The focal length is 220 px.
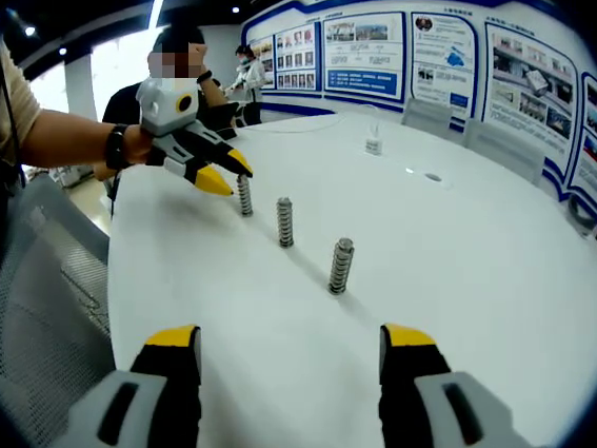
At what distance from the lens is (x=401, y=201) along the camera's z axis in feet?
1.086

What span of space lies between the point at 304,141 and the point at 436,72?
6.094ft

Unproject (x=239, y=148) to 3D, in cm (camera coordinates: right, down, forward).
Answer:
(-16.0, -20.7, 56.7)

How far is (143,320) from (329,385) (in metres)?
0.175

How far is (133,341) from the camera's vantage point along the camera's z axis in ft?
0.460

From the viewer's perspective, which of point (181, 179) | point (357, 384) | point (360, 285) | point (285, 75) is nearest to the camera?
point (357, 384)

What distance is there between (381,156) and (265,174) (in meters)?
0.296

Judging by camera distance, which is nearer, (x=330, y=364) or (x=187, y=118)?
(x=330, y=364)

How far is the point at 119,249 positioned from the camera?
23.9 cm

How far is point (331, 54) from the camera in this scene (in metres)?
2.183

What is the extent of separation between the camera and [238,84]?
2049 mm

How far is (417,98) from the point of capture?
66.08 inches

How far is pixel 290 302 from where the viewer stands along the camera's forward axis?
0.191 meters

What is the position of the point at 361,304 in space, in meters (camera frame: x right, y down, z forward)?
(0.058, 0.073, 0.187)

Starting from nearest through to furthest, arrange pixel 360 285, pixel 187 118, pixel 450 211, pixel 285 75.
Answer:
pixel 360 285 < pixel 187 118 < pixel 450 211 < pixel 285 75

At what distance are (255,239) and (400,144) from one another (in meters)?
0.587

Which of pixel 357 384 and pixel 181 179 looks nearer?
pixel 357 384

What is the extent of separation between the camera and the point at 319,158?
481 millimetres

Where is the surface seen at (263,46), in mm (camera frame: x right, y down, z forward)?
(-601, -3211, 3051)

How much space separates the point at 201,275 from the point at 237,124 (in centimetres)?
233.1

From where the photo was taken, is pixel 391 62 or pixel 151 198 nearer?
pixel 151 198

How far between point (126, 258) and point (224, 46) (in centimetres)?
496.6

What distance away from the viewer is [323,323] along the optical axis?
6.79 inches
